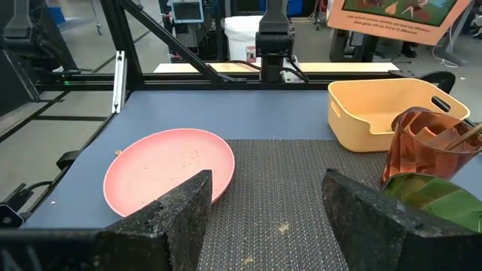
The separation between the fingertips and the coarse dark woven placemat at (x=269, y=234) measures 23 cm.
